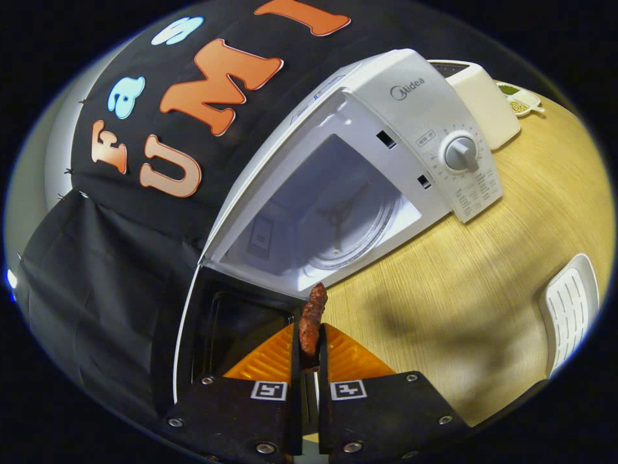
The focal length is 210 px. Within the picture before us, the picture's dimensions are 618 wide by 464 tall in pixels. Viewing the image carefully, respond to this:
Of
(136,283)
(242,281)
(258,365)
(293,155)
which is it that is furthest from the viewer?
(136,283)

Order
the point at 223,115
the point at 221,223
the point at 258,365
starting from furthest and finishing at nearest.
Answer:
1. the point at 223,115
2. the point at 221,223
3. the point at 258,365

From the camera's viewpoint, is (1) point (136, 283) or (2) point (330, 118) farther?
(1) point (136, 283)

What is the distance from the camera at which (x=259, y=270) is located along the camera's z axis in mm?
382

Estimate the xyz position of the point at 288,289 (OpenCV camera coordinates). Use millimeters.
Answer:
(-40, 129, 401)

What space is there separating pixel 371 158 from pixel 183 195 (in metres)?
0.824

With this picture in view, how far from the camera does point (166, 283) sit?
76.8cm

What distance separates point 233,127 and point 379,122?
55.8 cm

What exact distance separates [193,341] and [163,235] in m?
0.903

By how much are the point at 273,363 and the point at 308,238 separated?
393 mm

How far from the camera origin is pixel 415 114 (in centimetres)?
12.7

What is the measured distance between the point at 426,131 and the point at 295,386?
213mm

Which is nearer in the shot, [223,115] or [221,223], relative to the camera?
[221,223]

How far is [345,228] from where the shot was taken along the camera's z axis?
0.389 metres

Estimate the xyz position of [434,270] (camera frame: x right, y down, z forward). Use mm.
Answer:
(173, 59, 251)

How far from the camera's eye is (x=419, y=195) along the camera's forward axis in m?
0.233

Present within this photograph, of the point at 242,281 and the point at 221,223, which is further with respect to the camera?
the point at 242,281

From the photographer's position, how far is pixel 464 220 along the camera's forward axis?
226 mm

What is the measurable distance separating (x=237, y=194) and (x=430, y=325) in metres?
0.303

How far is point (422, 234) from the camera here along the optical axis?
296 millimetres

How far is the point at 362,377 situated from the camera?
69 mm

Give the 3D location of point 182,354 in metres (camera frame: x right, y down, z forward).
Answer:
(-0.150, 0.164, 0.175)

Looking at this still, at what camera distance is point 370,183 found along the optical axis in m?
0.382
